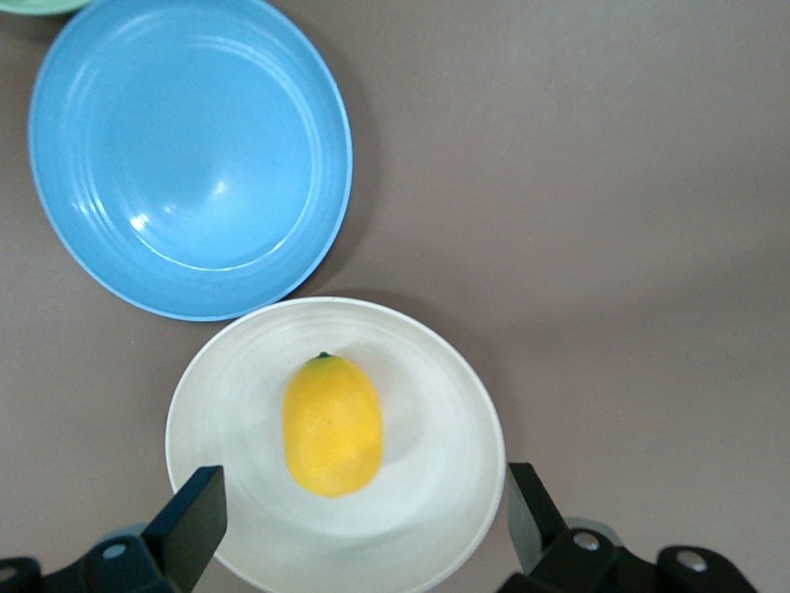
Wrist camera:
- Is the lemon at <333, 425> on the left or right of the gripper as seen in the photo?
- Left.
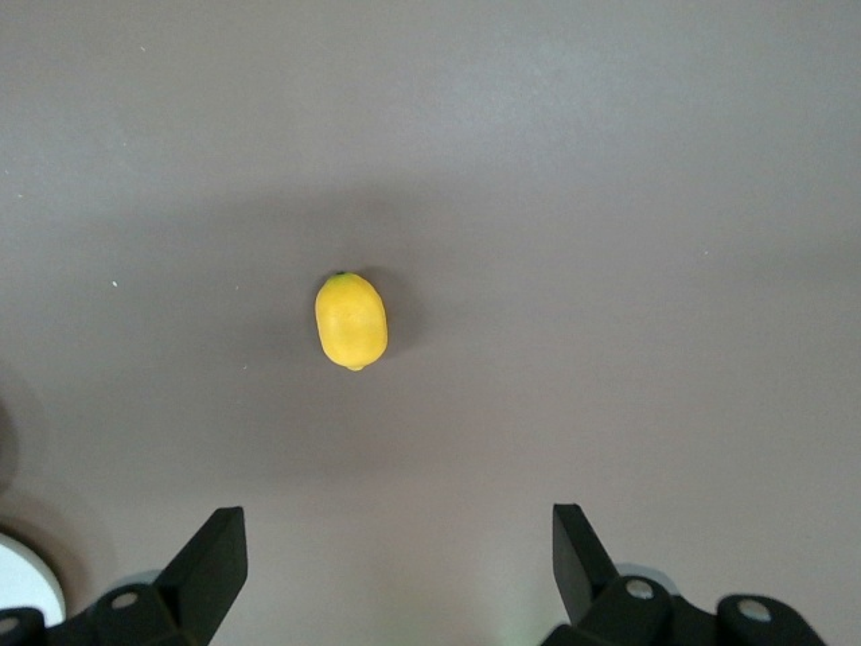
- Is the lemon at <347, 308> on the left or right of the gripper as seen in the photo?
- Left.
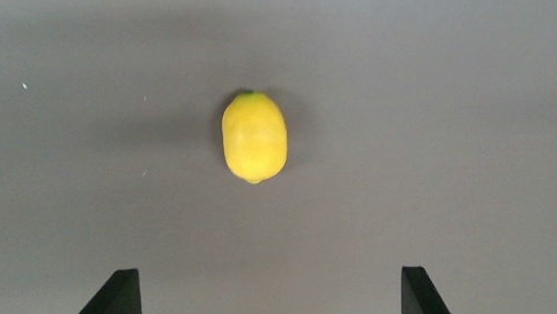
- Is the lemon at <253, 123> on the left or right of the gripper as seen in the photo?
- Left.
